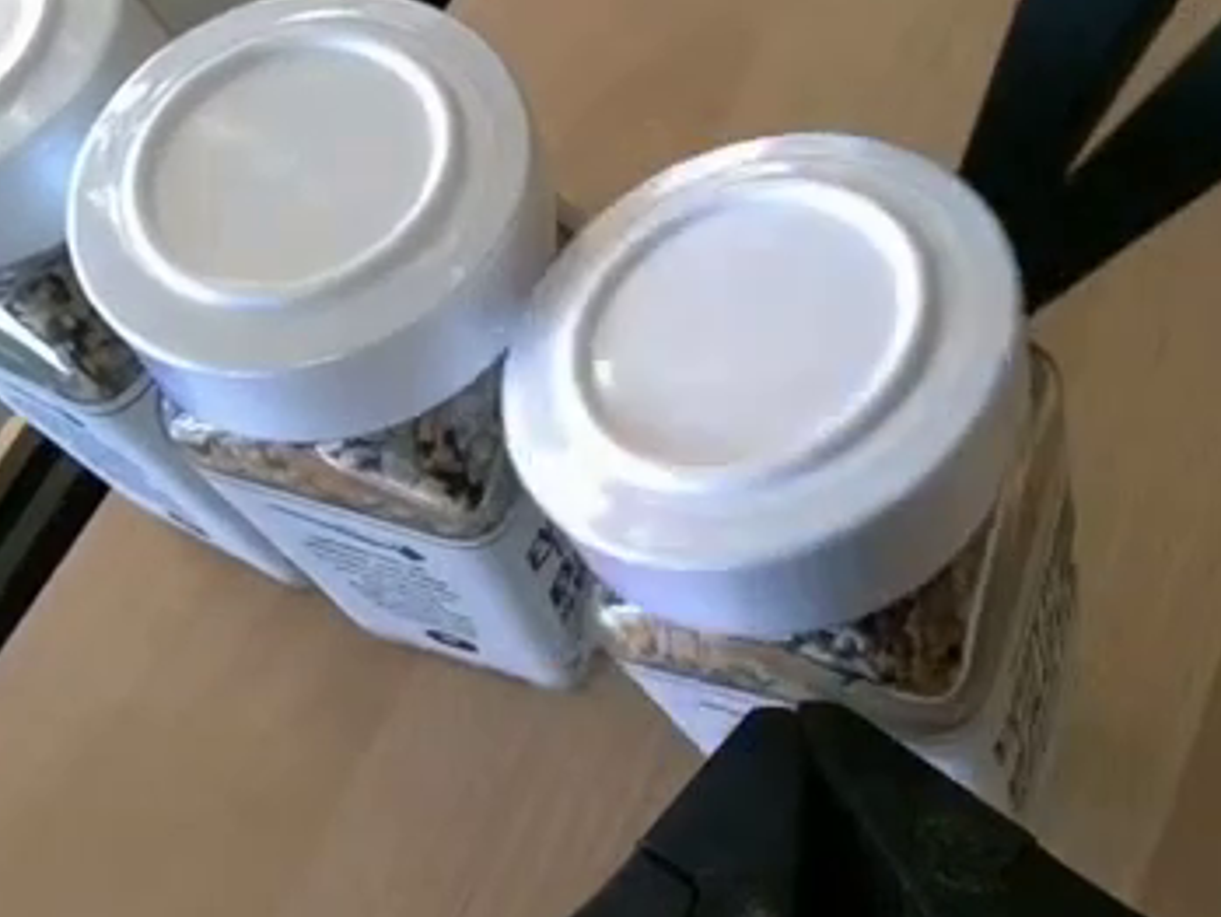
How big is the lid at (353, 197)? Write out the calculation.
Real size: about 4.1 cm
Opposite edges: (110, 319), (523, 113)
Size in pixels = sqrt((523 - 110)^2 + (319 - 113)^2) = 462 px
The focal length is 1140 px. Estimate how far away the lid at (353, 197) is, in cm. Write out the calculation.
Distance from the camera = focal length * real size / size in pixels = 1140 * 4.1 / 462 = 10.1 cm
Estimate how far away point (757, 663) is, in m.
0.10
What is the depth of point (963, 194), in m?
0.09
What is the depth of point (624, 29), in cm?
25.0
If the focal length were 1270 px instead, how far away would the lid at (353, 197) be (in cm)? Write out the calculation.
Distance from the camera = focal length * real size / size in pixels = 1270 * 4.1 / 462 = 11.3 cm
